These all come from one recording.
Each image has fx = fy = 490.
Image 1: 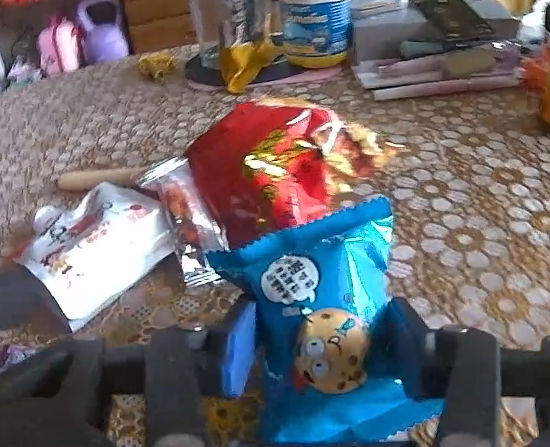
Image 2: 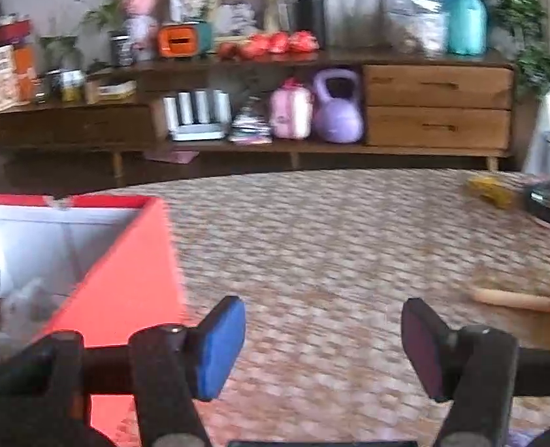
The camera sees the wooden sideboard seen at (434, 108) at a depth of sixty-one inches.
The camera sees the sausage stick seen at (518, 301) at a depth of fourteen inches.
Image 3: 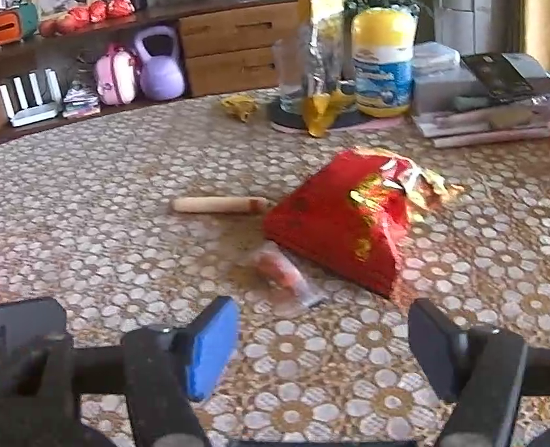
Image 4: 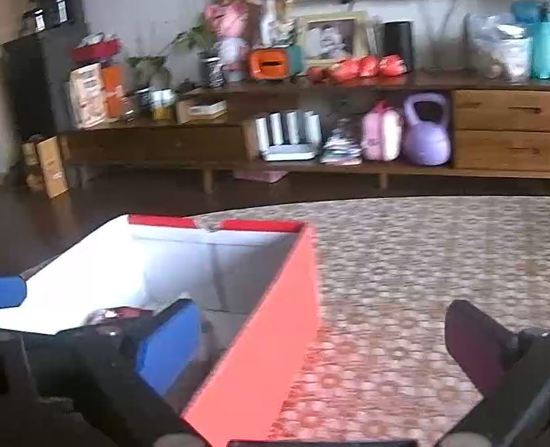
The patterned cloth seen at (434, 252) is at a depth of twenty-two inches.
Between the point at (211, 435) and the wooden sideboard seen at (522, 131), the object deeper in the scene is the wooden sideboard seen at (522, 131).
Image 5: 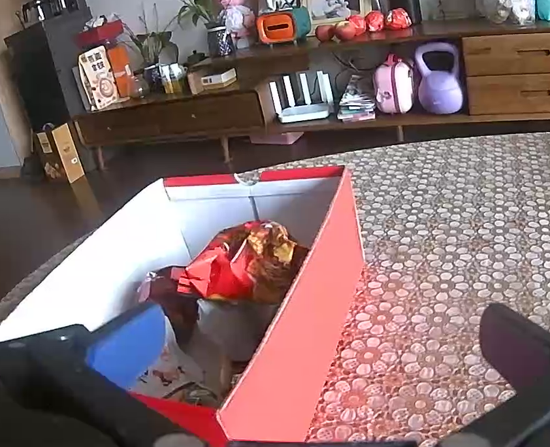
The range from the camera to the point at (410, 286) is seventeen inches.
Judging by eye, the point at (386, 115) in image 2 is sixty-three inches from the camera.
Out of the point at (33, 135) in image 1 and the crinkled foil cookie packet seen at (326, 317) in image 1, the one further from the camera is the point at (33, 135) in image 1.
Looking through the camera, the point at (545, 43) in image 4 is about fifty-five inches away.
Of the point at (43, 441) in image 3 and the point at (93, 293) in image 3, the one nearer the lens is the point at (43, 441) in image 3.
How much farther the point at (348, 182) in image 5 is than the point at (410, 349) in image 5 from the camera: two inches.
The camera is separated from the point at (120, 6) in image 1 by fifty-six inches.
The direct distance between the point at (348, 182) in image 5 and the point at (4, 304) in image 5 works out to nineteen inches.
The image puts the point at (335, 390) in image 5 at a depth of fourteen inches.
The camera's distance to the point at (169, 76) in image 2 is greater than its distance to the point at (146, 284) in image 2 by sixty-two inches.
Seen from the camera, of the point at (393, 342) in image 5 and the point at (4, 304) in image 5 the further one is the point at (4, 304) in image 5.
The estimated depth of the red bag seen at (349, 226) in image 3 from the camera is eleven inches.
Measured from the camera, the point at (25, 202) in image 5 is ninety-nine inches away.
